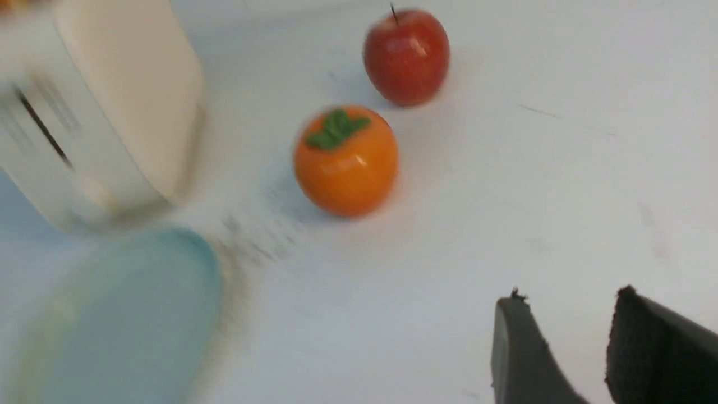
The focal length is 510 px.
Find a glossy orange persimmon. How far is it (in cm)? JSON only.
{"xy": [348, 150], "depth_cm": 35.9}
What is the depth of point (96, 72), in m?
0.395
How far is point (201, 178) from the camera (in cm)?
51.6
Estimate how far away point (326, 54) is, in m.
0.660
